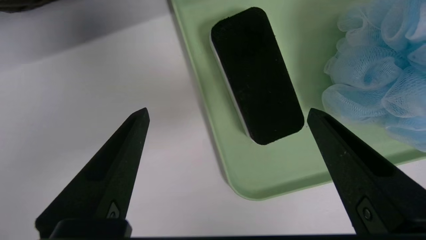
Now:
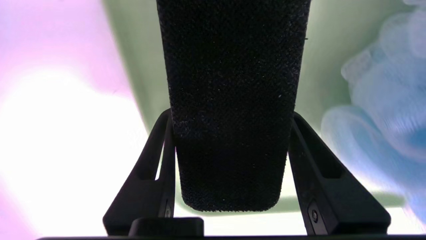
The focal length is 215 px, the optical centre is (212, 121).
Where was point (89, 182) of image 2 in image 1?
[162, 192]
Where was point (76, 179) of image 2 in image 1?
[152, 191]
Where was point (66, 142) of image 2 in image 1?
[148, 158]
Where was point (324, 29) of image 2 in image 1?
[309, 54]
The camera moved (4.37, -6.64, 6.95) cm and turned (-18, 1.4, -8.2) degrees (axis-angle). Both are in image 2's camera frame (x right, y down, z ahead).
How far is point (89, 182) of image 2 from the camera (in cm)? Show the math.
Match in image 1: (162, 192)
Lens distortion: small
With the camera's turn undone = (162, 192) rotated by (18, -1.4, 8.2) degrees = (154, 115)
Disparity in y = 115 − 182 = -67 px
Pixels from centre = 115 − 121 = -6 px
Depth = (focal length × move down − pixels from centre × move ahead) ÷ disparity = (215 × (-6.64) − (-6) × 6.95) ÷ (-67) = (-1427.6 − (-41.7)) ÷ (-67) = -1385.9 ÷ (-67) = 20.7 cm
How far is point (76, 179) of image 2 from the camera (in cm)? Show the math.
Match in image 1: (152, 191)
Lens distortion: small
With the camera's turn undone = (152, 191) rotated by (18, -1.4, 8.2) degrees = (145, 112)
Disparity in x = 145 − 76 = 69 px
Pixels from centre = 145 − 212 = -67 px
Depth = (focal length × move right − pixels from centre × move ahead) ÷ disparity = (215 × 4.37 − (-67) × 6.95) ÷ 69 = (939.55 − (-465.65)) ÷ 69 = 1405.2 ÷ 69 = 20.4 cm
